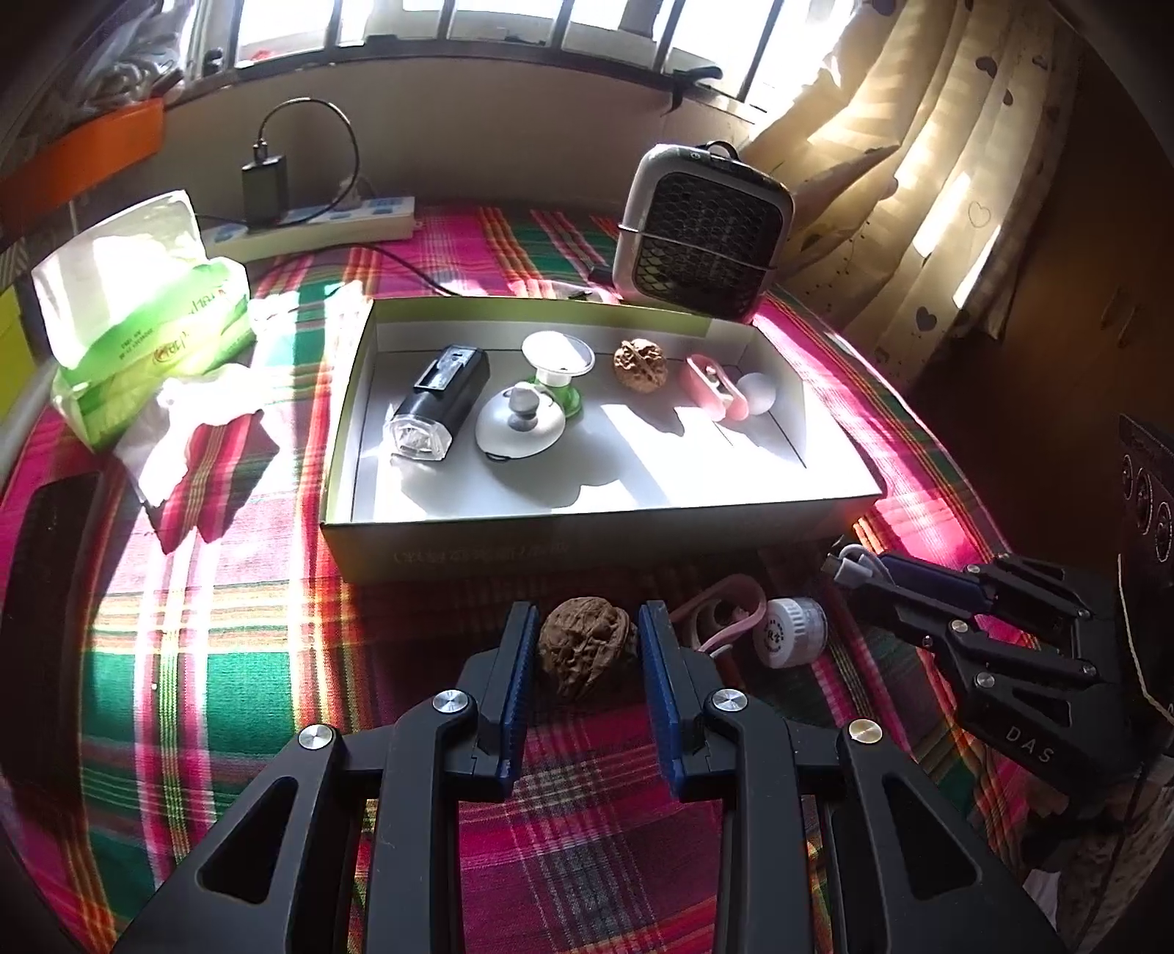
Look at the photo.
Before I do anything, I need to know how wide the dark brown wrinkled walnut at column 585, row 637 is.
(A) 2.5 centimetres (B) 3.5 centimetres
(A)
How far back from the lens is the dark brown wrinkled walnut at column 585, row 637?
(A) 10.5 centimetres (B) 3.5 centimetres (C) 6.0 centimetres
(A)
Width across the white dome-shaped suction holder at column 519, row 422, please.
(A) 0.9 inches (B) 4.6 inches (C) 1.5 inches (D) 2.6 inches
(C)
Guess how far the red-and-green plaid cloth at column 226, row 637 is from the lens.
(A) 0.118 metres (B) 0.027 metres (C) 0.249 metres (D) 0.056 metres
(A)
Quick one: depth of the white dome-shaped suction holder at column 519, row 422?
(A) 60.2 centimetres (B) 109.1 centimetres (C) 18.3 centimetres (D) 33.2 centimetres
(C)
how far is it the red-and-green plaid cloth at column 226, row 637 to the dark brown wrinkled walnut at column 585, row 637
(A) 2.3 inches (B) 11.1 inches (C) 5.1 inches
(C)
